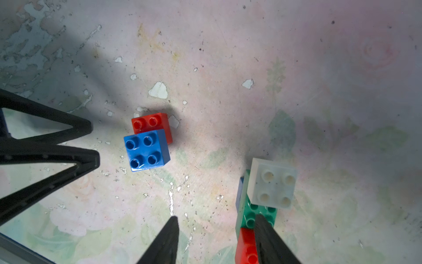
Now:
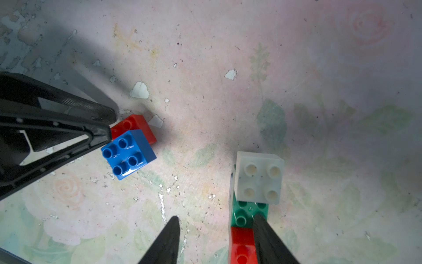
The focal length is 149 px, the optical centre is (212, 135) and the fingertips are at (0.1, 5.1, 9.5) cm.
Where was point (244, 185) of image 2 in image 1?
[261, 190]
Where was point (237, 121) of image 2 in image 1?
[250, 128]
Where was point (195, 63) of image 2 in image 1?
[214, 69]
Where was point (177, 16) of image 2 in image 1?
[201, 23]
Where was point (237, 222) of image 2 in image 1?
[247, 223]
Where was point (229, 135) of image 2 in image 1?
[241, 141]
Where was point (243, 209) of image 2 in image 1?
[253, 212]
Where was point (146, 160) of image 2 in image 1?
[163, 159]
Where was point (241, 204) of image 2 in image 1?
[253, 207]
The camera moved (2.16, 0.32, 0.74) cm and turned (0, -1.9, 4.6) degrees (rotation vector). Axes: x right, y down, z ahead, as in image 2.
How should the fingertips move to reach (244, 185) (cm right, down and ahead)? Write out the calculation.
Match in image 1: (261, 190)
Lens distortion: small
With the camera's turn undone = (261, 190) rotated by (0, 1.9, -4.6) degrees = (271, 186)
Shift in x = 271 - 244 = 27 px
Pixels from centre = 271 - 212 = 59 px
Depth = (focal length × move right - pixels from centre × move ahead) / shift = (149 × 2.16 - 59 × 0.74) / 27 = (321.84 - 43.66) / 27 = 278.18 / 27 = 10.3 cm
Right of the camera ≈ 2.2 cm
Down from the camera ≈ 3.2 cm
From the fingertips = (right, down, depth) - fingertips = (2.2, 3.2, 10.3) - (0.1, 5.1, 9.5) = (2.1, -1.9, 0.8) cm
Is that point where the fingertips would close? no
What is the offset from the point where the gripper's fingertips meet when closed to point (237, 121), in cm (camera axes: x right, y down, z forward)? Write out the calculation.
Match in image 1: (250, 128)
Lens distortion: small
With the camera's turn undone = (250, 128) rotated by (0, 1.9, -4.6) degrees = (255, 125)
Shift in x = 255 - 237 = 18 px
Pixels from centre = 255 - 212 = 43 px
Depth = (focal length × move right - pixels from centre × move ahead) / shift = (149 × 2.16 - 43 × 0.74) / 18 = (321.84 - 31.82) / 18 = 290.02 / 18 = 16.1 cm
Right of the camera ≈ 2.6 cm
Down from the camera ≈ -1.4 cm
From the fingertips = (right, down, depth) - fingertips = (2.6, -1.4, 16.1) - (0.1, 5.1, 9.5) = (2.5, -6.5, 6.6) cm
Is that point where the fingertips would close? no
